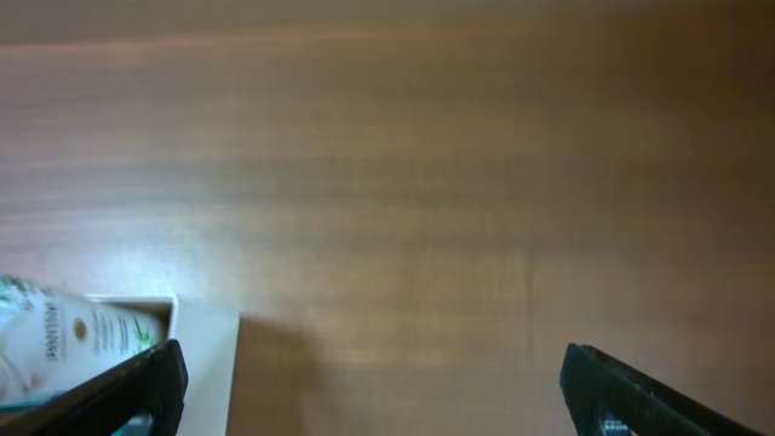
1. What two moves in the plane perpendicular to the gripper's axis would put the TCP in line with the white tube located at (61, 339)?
0.180 m left, 0.081 m down
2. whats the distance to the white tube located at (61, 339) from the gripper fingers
0.220 m
